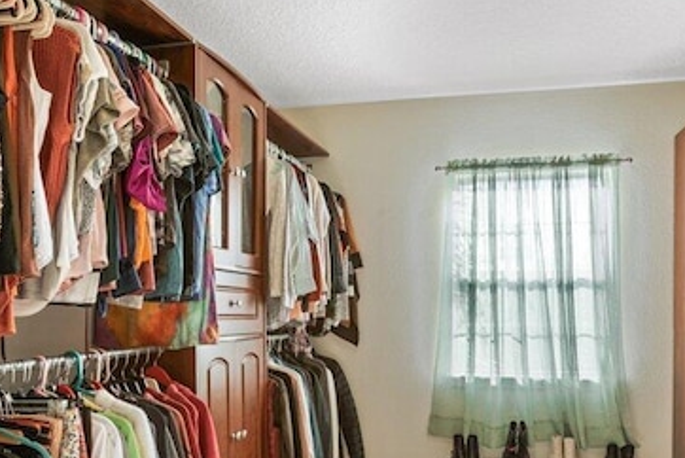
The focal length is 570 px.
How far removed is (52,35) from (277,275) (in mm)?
1461

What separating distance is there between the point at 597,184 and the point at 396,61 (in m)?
1.33

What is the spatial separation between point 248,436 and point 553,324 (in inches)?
72.1

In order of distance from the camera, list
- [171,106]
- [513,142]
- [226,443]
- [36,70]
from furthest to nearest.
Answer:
[513,142] > [226,443] > [171,106] > [36,70]

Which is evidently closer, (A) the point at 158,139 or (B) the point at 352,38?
(A) the point at 158,139

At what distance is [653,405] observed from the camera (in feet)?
10.1

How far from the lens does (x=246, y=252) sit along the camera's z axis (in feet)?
8.36

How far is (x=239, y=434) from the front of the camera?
2353 mm

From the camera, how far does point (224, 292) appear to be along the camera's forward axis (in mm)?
2310

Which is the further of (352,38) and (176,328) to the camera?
(352,38)

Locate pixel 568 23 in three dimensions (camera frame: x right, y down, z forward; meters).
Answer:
(1.02, -0.91, 2.62)

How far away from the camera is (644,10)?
2.47m

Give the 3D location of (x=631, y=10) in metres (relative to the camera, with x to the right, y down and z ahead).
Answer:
(1.24, -0.92, 2.48)

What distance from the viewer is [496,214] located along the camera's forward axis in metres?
3.38

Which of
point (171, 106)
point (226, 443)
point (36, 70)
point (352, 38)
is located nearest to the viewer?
point (36, 70)

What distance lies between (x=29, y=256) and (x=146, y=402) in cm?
72

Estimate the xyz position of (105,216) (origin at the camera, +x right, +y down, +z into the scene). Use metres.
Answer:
(-0.60, -0.02, 1.54)

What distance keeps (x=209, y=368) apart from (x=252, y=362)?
0.37 meters

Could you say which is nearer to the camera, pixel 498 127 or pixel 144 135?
pixel 144 135

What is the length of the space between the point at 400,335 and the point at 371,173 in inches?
41.3

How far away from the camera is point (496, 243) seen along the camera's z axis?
3.36 m

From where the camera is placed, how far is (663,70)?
3.11 m

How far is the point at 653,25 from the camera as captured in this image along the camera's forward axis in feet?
8.52
